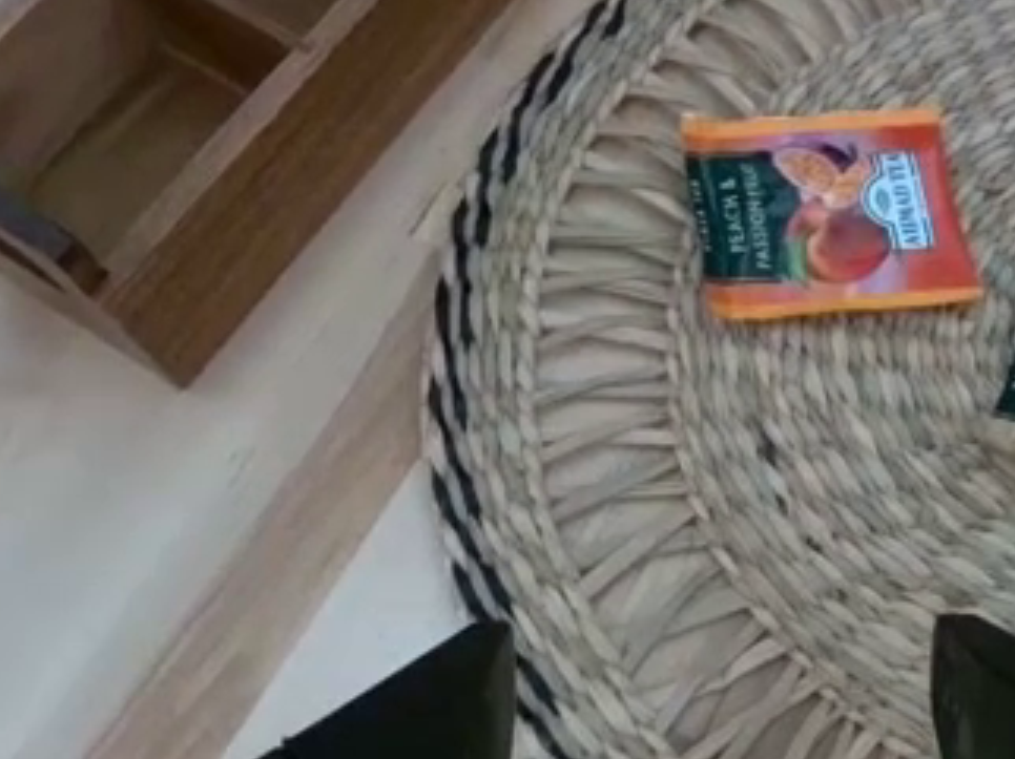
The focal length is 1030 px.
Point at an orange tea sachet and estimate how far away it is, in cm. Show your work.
Location: (824, 193)
Opposite edges: (697, 221), (952, 201)
Span in pixels = sqrt((952 - 697)^2 + (221 - 201)^2) = 256 px
Real span: about 7.1 cm
Distance from the camera = focal length * real span / span in pixels = 1030 * 7.1 / 256 = 28.6 cm
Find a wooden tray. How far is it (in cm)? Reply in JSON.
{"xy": [137, 140], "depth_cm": 28.5}
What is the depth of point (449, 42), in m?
0.292
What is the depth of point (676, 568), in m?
0.257
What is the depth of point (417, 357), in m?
0.273
